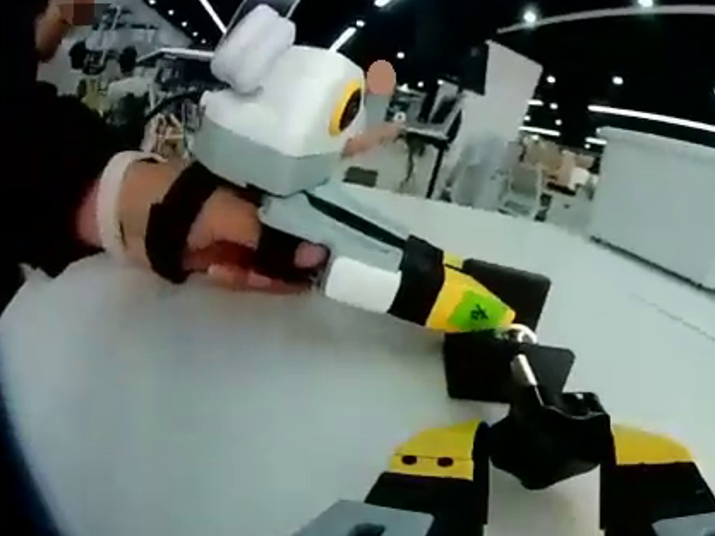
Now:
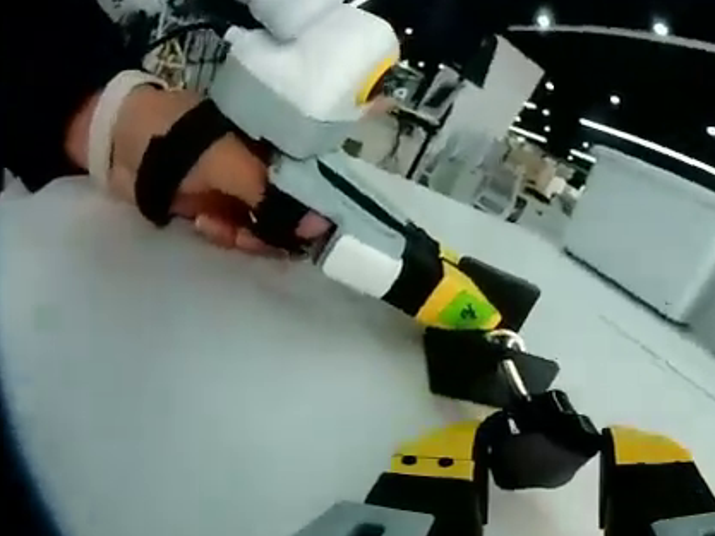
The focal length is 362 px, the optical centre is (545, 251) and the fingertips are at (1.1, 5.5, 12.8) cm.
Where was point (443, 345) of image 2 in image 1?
[456, 347]
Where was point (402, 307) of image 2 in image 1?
[409, 318]
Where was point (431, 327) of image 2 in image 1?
[447, 334]
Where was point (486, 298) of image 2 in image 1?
[496, 297]
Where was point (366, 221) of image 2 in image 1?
[358, 241]
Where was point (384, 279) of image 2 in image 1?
[386, 294]
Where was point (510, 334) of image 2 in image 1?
[519, 328]
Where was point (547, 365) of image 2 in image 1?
[561, 354]
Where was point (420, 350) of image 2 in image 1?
[440, 357]
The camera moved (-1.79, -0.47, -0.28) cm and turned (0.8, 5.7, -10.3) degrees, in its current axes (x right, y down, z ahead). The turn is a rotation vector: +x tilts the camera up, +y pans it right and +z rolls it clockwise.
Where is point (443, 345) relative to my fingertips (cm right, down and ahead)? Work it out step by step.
Same point in image 1: (456, 347)
Lens distortion: small
With the camera's turn undone = (456, 347) rotated by (-0.8, -5.7, 10.3) degrees = (399, 334)
Parallax in x = 399 - 443 = -44 px
Pixels from centre = 399 - 545 = -146 px
Depth = (focal length * move right - pixels from centre * move ahead) / parallax = (362 * (-1.79) - (-146) * (-0.28)) / (-44) = (-647.98 - 40.88) / (-44) = -688.86 / (-44) = 15.7 cm
Right of the camera ≈ -4.7 cm
Down from the camera ≈ 4.3 cm
From the fingertips = (right, down, depth) - fingertips = (-4.7, 4.3, 15.7) - (1.1, 5.5, 12.8) = (-5.8, -1.2, 2.9) cm
Between the fingers? no
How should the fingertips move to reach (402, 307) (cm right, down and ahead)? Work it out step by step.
Same point in image 1: (409, 318)
Lens distortion: small
With the camera's turn undone = (409, 318) rotated by (-0.8, -5.7, 10.3) degrees = (355, 296)
Parallax in x = 355 - 402 = -47 px
Pixels from centre = 355 - 545 = -190 px
Depth = (focal length * move right - pixels from centre * move ahead) / parallax = (362 * (-1.79) - (-190) * (-0.28)) / (-47) = (-647.98 - 53.2) / (-47) = -701.18 / (-47) = 14.9 cm
Right of the camera ≈ -6.3 cm
Down from the camera ≈ 2.5 cm
From the fingertips = (right, down, depth) - fingertips = (-6.3, 2.5, 14.9) - (1.1, 5.5, 12.8) = (-7.4, -3.0, 2.1) cm
Between the fingers? no
